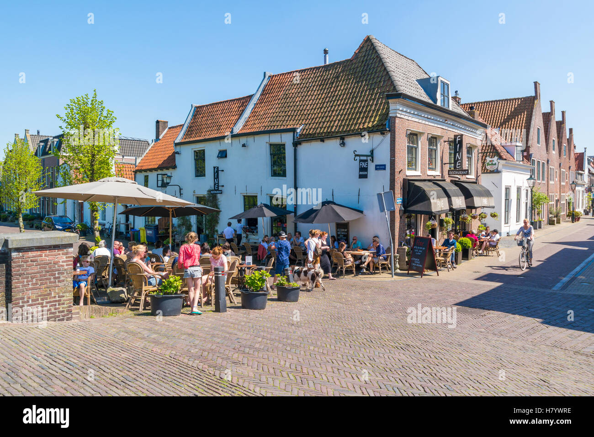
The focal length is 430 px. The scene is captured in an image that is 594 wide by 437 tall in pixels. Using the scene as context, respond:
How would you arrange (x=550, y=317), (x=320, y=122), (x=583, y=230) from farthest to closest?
(x=583, y=230)
(x=320, y=122)
(x=550, y=317)

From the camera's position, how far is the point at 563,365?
21.2 feet

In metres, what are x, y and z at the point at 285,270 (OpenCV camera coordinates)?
(-0.29, 1.35, 11.15)

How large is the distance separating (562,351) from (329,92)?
1441cm

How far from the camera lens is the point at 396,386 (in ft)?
17.3

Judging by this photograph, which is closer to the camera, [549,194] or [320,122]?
[320,122]

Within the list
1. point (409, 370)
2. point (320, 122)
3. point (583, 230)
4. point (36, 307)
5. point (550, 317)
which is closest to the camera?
point (409, 370)

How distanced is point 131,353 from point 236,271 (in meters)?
4.86

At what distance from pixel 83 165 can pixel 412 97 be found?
1508 centimetres

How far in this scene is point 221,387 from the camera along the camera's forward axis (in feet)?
15.8

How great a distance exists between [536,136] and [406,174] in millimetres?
23682

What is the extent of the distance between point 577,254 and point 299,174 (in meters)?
13.2

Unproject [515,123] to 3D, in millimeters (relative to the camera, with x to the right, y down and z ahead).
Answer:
(16925, -7339, 33031)

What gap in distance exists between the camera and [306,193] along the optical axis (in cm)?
1847

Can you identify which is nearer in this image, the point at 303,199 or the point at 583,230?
the point at 303,199

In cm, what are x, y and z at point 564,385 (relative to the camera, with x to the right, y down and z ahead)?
(353, 220, 563)

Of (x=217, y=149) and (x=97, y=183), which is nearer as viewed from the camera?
(x=97, y=183)

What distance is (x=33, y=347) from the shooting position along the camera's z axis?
571 cm

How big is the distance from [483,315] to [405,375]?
14.9ft

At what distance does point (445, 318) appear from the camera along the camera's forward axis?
908 cm

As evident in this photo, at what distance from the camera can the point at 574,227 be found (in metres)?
36.5

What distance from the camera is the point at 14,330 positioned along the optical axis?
642 centimetres

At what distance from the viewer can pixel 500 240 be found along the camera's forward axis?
25312 millimetres
